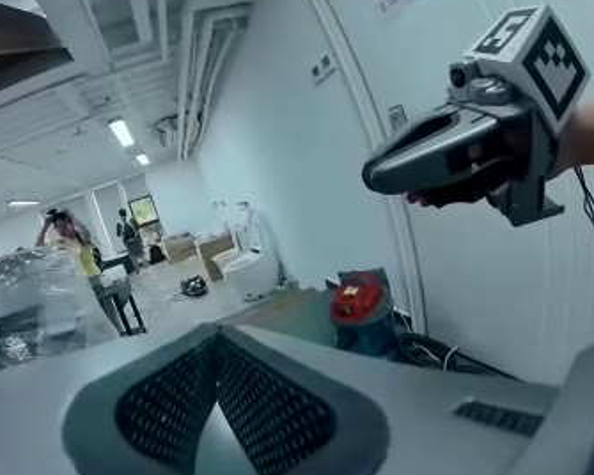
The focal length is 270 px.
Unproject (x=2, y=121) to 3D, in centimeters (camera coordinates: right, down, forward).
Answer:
(-287.9, -110.9, 143.4)

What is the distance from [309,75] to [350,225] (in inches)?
36.95

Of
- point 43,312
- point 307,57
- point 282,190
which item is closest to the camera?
point 43,312

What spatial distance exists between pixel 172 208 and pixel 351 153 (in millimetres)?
4048

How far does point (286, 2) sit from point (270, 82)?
642 millimetres

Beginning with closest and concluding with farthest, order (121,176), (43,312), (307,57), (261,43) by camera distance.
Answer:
(43,312) < (307,57) < (261,43) < (121,176)

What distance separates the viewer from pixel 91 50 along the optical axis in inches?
47.63

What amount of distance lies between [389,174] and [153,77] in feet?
10.964

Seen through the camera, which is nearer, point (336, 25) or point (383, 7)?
point (383, 7)

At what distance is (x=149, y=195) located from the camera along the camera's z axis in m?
4.537

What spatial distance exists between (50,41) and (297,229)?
239.7cm

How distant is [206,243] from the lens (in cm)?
411.7

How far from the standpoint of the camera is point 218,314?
3.022m

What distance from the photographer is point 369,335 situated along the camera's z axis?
127.0 cm

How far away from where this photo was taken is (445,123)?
21.9 centimetres

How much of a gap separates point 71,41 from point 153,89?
1844mm

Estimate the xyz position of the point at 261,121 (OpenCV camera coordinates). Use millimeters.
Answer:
(-281, -1035, 2230)

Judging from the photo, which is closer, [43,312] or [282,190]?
[43,312]

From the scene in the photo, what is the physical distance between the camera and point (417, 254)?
130.3 cm

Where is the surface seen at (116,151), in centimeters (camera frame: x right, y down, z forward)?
(-305.1, -145.1, 368.0)

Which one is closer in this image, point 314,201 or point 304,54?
point 304,54

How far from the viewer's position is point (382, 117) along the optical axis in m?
1.112

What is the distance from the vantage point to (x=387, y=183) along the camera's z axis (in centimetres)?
20.5
